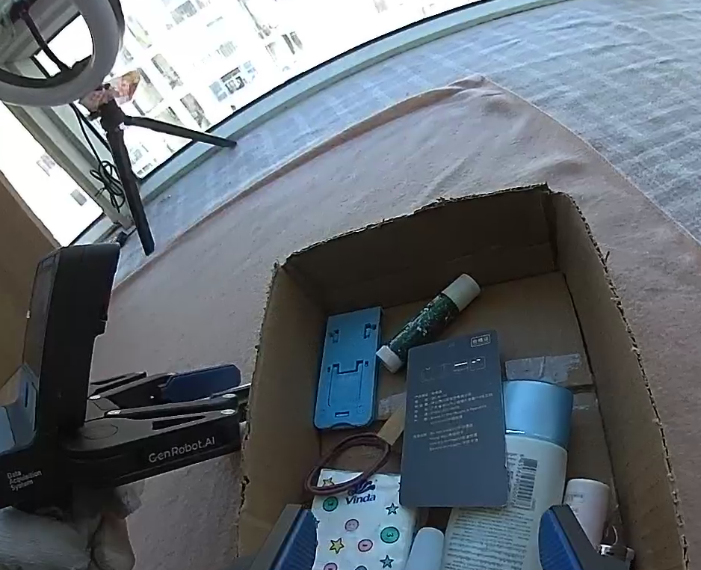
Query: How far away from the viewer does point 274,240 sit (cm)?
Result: 41.2 cm
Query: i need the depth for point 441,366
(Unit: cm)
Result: 23.0 cm
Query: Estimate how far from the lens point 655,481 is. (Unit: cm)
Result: 12.4 cm
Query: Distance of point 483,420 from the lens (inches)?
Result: 7.6 in
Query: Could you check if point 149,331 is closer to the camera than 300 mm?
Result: no
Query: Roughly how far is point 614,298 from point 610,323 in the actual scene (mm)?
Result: 15 mm
